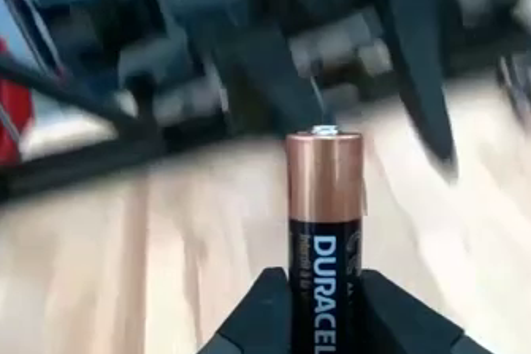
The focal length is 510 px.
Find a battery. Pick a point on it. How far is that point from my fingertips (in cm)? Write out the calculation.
Where the fingertips would meet: at (324, 286), depth ≈ 10.9 cm
Battery: at (324, 150), depth ≈ 8.9 cm
Forward = object depth − fingertip depth = 8.9 − 10.9 = -2.0 cm
Right of the fingertips ≈ -0.2 cm
Down from the fingertips ≈ -2.7 cm
Distance = √(forward² + right² + down²) = √((-2.0)² + (-0.2)² + (-2.7)²) = 3.4 cm
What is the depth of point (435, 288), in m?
0.393
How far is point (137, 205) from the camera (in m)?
0.545
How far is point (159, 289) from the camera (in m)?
0.448
